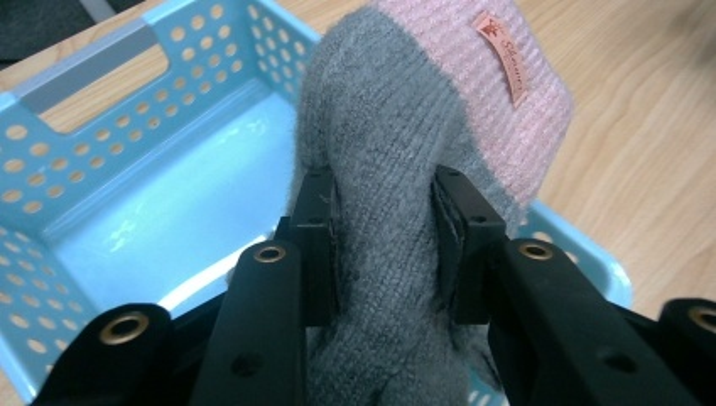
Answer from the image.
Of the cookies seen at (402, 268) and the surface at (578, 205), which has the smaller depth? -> I can't spot any cookies.
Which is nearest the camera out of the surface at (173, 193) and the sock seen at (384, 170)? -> Pretty sure it's the sock seen at (384, 170).
